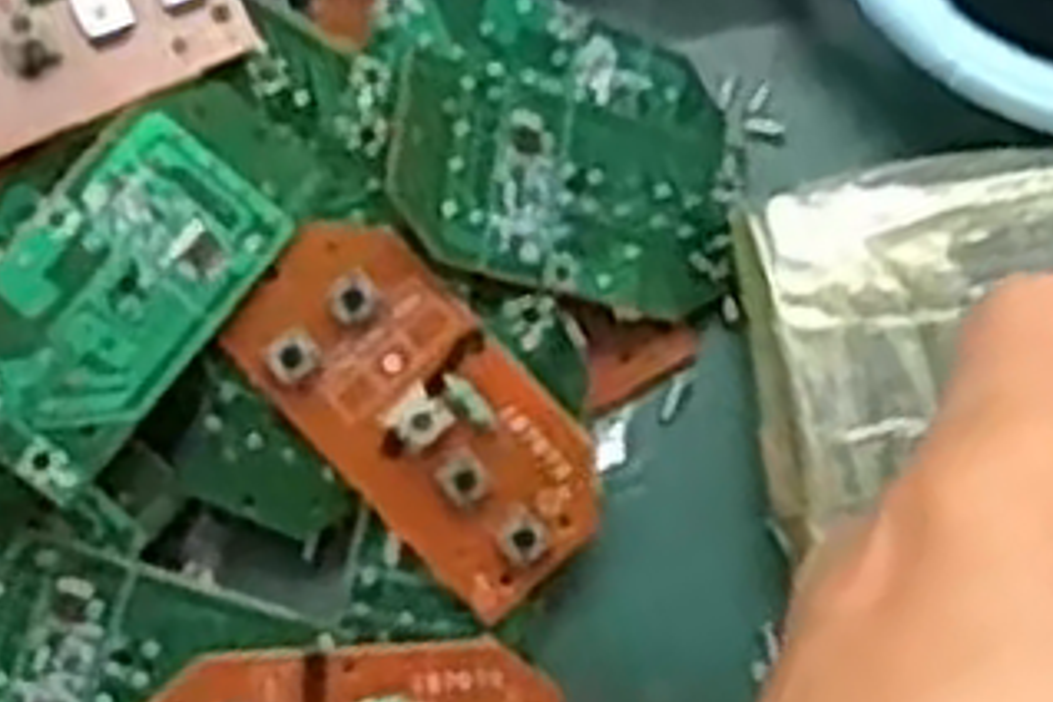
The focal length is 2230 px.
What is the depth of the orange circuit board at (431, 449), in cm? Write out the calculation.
Edges: (278, 258), (570, 561)
Real size ≈ 6.1 cm
Size in the image = √((570 - 278)² + (561 - 258)²) = 421 px
Distance from the camera = focal length · real size / size in the image = 2230 · 6.1 / 421 = 32.3 cm
